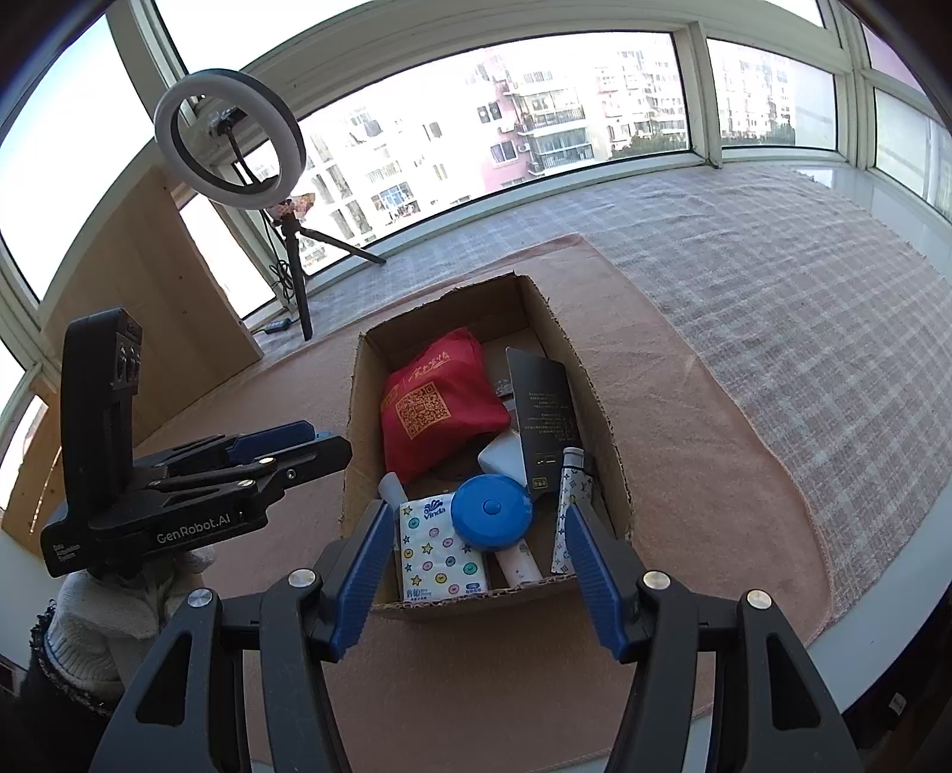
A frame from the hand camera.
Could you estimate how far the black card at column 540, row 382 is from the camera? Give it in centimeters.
25.2 centimeters.
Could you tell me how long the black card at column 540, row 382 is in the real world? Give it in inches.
3.7 inches.
